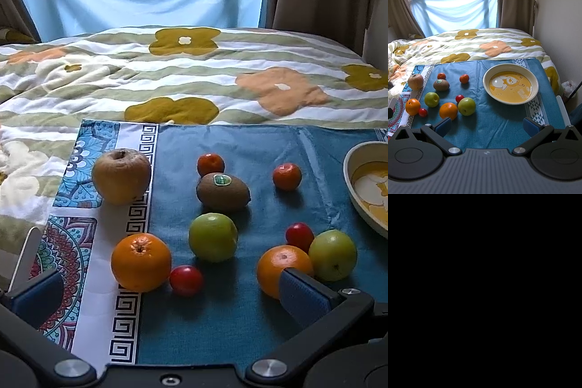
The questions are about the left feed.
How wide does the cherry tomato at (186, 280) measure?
3.5cm
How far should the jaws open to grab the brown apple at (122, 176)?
7.1cm
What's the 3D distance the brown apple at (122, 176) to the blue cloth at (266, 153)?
22.7cm
